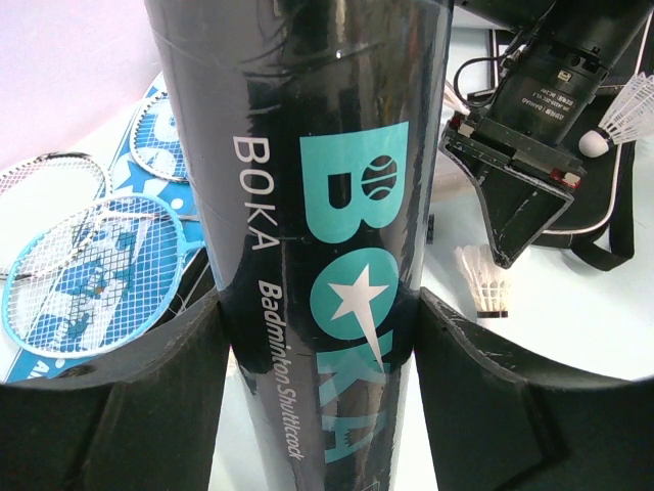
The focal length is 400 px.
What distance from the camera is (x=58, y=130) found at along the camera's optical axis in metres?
0.595

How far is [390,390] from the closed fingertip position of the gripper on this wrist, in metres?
0.040

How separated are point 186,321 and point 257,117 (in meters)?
0.060

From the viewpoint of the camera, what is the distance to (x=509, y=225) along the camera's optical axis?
0.304m

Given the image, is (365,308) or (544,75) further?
(544,75)

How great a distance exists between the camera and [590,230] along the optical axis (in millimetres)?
364

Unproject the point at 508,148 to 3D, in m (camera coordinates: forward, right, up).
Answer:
(0.271, 0.122, 0.068)

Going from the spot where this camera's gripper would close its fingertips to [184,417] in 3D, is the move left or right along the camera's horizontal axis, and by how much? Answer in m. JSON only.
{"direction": "left", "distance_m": 0.032}

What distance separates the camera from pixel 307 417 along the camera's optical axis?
126 millimetres

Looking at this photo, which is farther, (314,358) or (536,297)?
(536,297)

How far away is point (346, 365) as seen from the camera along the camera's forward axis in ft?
0.373

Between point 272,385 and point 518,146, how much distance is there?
22.9 cm

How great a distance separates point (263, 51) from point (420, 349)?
0.100m

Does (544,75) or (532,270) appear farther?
(532,270)

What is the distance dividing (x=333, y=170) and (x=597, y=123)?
1.499 ft

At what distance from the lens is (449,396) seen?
10.2 cm

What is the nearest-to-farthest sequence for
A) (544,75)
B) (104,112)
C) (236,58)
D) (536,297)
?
1. (236,58)
2. (544,75)
3. (536,297)
4. (104,112)

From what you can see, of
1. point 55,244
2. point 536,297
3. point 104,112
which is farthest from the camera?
point 104,112

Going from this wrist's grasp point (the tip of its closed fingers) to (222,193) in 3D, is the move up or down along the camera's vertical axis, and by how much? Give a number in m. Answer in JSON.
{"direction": "up", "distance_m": 0.030}

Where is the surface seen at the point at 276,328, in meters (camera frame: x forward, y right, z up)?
(0.106, -0.014, -0.021)

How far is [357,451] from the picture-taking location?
0.141 meters

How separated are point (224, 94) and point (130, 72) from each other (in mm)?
639

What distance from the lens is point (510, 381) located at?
0.222 feet

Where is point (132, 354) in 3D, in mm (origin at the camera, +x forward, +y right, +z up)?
(86, -43, -23)

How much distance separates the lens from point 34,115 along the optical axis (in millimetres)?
562

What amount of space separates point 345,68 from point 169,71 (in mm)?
38

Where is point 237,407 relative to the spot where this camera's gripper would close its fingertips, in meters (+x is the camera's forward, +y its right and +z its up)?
(0.240, -0.089, -0.138)
